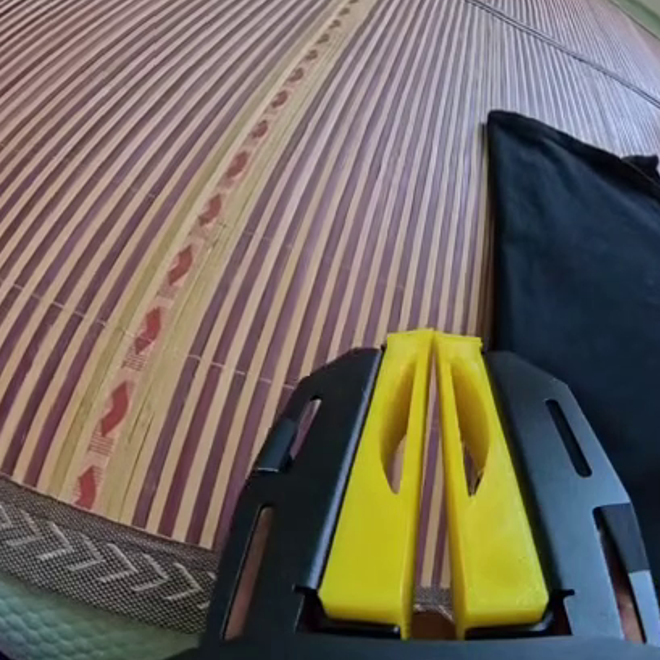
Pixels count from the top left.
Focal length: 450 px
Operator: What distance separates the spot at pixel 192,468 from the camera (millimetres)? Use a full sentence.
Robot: The spot at pixel 192,468 lies at roughly 230 millimetres from the camera.
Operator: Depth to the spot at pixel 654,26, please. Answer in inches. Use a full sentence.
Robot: From the viewpoint of this photo, the spot at pixel 654,26 is 47.9 inches away.
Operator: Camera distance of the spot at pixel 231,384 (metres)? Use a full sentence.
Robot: The estimated depth of the spot at pixel 231,384 from the camera is 0.256 metres.
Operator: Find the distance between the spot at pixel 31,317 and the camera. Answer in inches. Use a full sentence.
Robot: The estimated depth of the spot at pixel 31,317 from the camera is 9.4 inches.
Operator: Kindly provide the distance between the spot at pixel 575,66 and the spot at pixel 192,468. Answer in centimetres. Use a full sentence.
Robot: The segment joining the spot at pixel 575,66 and the spot at pixel 192,468 has a length of 82.1 centimetres.
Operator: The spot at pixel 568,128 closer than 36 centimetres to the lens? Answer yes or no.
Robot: no
